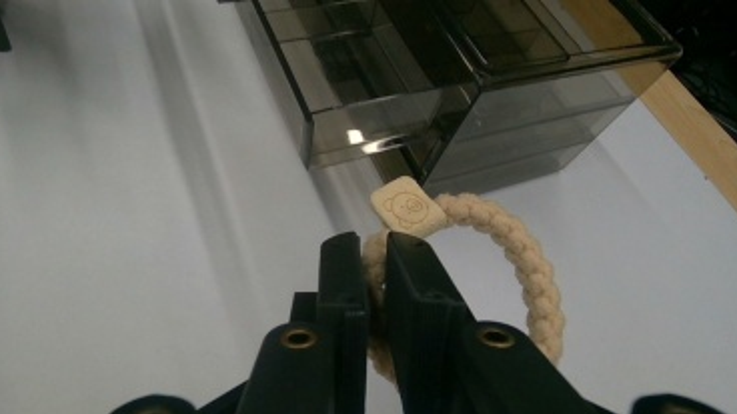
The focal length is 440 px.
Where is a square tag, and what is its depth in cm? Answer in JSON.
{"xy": [407, 209], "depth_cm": 9.3}
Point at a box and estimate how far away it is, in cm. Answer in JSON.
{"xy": [433, 91], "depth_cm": 18.2}
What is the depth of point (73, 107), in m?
0.26
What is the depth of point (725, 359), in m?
0.26
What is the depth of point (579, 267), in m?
0.28
